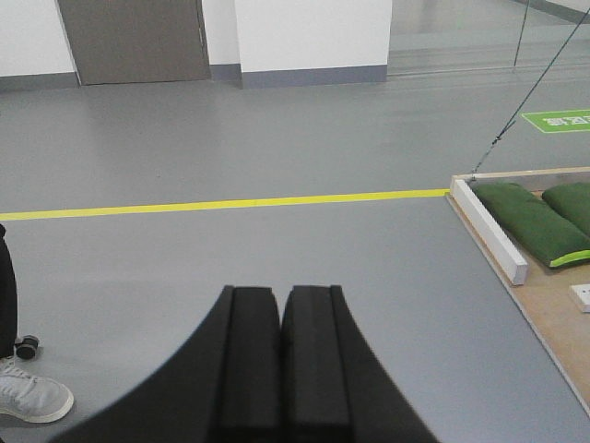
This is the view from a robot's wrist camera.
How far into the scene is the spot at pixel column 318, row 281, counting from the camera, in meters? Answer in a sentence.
The spot at pixel column 318, row 281 appears at a camera distance of 1.40 meters.
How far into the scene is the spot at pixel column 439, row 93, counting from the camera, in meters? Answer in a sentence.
The spot at pixel column 439, row 93 appears at a camera distance of 2.77 meters.
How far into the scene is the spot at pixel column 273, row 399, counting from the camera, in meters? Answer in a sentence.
The spot at pixel column 273, row 399 appears at a camera distance of 0.09 meters.
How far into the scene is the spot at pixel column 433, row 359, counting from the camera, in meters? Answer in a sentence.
The spot at pixel column 433, row 359 appears at a camera distance of 1.15 meters.
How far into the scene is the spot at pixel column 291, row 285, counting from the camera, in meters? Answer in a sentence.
The spot at pixel column 291, row 285 appears at a camera distance of 1.39 meters.
